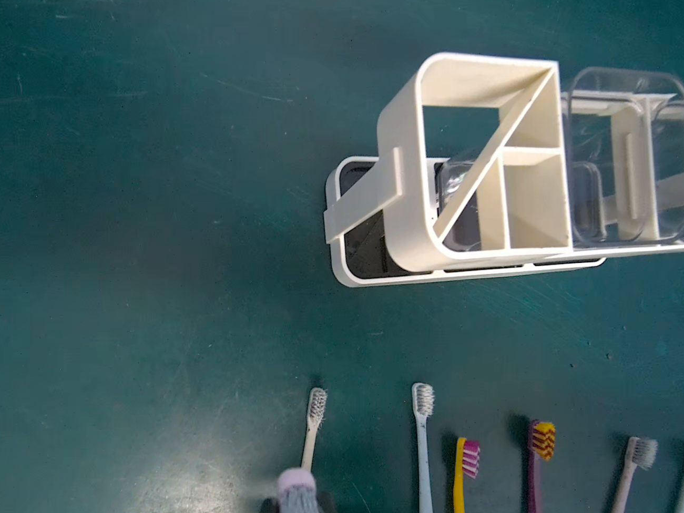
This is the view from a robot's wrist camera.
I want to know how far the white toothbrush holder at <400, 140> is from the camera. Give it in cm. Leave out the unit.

16.0

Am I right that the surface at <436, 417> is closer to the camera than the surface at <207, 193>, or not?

no

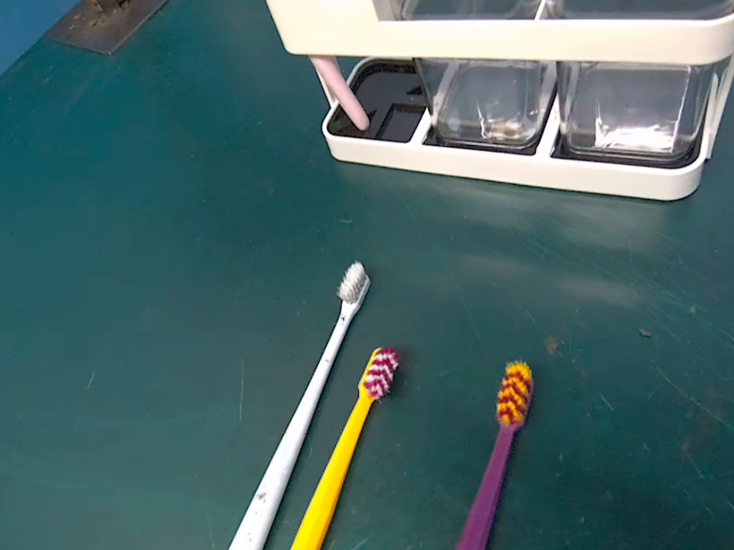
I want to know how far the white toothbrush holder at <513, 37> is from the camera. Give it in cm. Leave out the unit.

25.2

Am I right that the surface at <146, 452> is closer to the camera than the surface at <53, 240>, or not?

yes

